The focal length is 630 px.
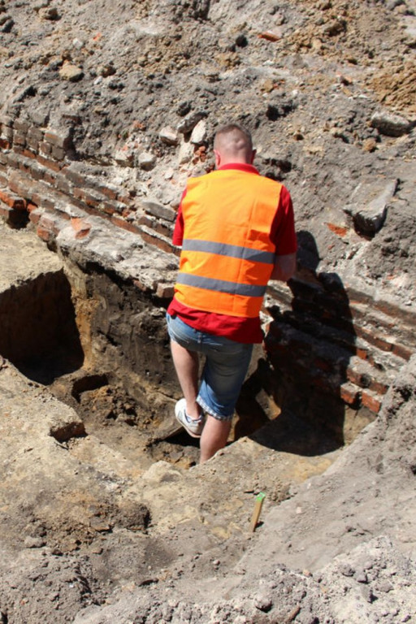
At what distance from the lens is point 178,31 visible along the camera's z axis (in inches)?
196

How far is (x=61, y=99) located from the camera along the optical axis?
4.97 m

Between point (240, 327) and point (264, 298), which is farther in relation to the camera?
point (264, 298)

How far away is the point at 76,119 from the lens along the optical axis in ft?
15.9

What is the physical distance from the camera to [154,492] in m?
3.07

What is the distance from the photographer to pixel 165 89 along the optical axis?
4.69m

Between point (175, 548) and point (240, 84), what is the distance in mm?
3226

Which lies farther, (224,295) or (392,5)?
(392,5)

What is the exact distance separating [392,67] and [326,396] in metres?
2.37

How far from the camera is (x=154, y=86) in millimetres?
4730

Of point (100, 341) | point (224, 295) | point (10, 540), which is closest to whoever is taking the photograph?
point (10, 540)

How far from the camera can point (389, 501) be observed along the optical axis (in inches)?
96.7

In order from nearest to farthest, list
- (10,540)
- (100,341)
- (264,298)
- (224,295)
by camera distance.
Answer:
(10,540), (224,295), (264,298), (100,341)

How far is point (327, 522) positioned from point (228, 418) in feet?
3.51

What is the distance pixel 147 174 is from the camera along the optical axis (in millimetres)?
4508

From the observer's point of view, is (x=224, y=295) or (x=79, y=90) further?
(x=79, y=90)

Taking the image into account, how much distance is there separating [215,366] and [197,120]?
6.34ft

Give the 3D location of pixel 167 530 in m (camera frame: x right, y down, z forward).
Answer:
(-0.18, 0.98, 2.81)

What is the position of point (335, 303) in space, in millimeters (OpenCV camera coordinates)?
(719, -48, 3523)

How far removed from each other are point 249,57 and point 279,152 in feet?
3.80

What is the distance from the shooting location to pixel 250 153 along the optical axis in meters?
3.36

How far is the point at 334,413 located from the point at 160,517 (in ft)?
3.93

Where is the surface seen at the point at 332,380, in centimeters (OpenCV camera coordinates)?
(69, 38, 348)
